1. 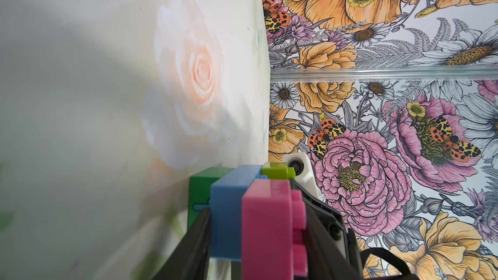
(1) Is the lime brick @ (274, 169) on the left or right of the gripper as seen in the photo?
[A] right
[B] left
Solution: A
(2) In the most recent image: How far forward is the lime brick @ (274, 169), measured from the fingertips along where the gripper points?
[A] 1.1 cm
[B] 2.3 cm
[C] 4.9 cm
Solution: C
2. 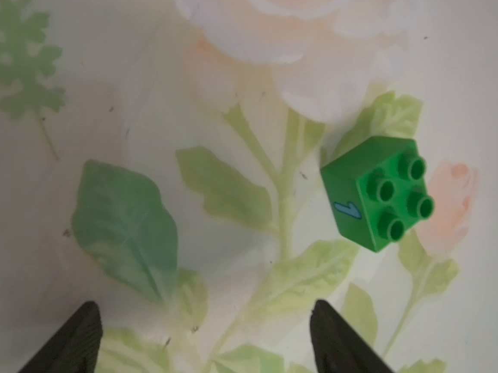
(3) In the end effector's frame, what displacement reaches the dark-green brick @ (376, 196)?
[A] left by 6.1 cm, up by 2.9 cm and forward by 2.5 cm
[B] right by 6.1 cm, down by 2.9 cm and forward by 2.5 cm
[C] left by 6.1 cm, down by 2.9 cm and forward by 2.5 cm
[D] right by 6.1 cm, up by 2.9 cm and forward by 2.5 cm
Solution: D
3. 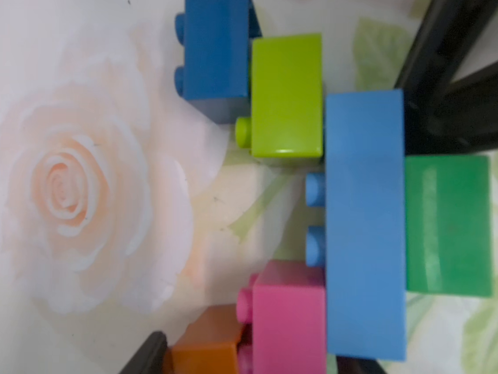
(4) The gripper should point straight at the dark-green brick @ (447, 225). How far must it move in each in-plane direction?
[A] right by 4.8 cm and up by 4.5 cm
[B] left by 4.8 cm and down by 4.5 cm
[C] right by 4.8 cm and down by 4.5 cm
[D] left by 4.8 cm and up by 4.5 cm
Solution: A
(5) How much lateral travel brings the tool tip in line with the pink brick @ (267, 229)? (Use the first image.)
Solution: right by 0.4 cm
